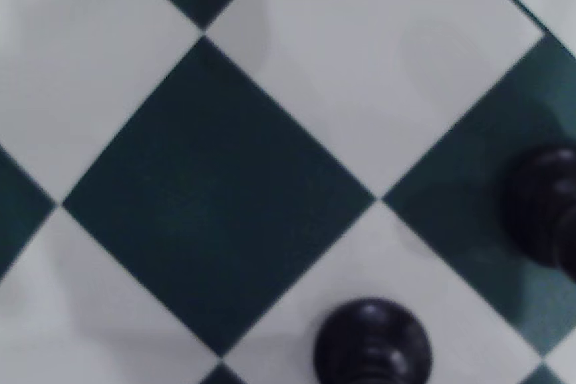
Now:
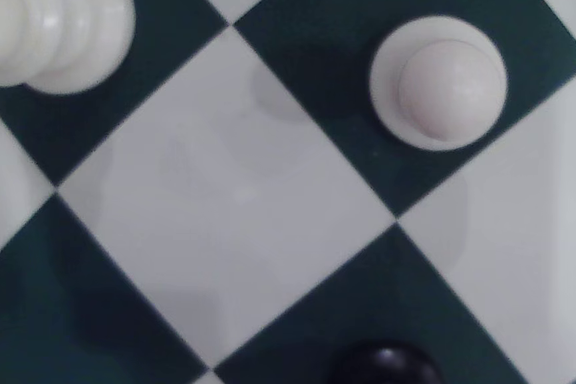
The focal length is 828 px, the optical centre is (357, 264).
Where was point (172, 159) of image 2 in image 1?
[14, 17]
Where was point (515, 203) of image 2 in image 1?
[314, 1]
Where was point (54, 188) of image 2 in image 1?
out of view
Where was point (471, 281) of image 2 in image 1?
[282, 81]
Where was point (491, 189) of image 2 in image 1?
out of view
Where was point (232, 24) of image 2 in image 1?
out of view
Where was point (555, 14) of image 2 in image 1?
out of view
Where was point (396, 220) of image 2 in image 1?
[204, 34]
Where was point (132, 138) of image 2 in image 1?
out of view
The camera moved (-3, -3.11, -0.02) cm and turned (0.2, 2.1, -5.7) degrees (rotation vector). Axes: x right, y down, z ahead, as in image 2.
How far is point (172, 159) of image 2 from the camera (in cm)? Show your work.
Same point in image 1: (14, 17)
Lens distortion: too large to triangulate
Estimated depth ~ 11.9 cm
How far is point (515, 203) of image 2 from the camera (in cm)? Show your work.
Same point in image 1: (314, 1)
Lens distortion: too large to triangulate
Estimated depth ~ 11.9 cm
